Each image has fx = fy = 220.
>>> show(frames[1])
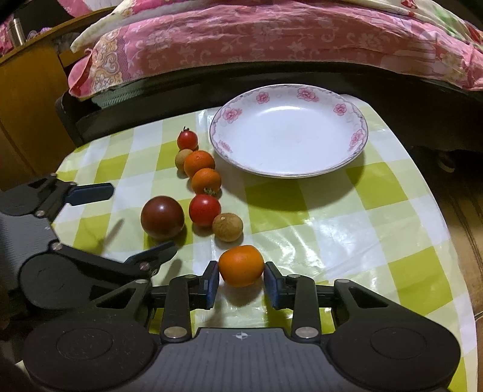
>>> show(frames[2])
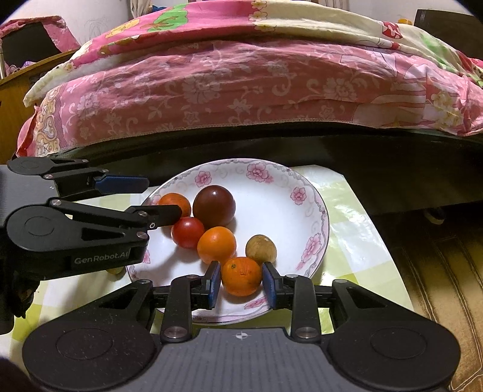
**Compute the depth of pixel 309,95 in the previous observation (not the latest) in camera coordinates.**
278 millimeters

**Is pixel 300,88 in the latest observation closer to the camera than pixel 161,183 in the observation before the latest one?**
yes

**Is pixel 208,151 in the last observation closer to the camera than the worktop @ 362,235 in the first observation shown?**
no

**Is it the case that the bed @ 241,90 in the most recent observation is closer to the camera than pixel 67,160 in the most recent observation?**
no

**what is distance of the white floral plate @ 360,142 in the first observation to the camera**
205 millimeters

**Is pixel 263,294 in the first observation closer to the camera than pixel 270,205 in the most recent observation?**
yes

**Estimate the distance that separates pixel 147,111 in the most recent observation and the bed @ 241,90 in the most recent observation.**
116 millimeters

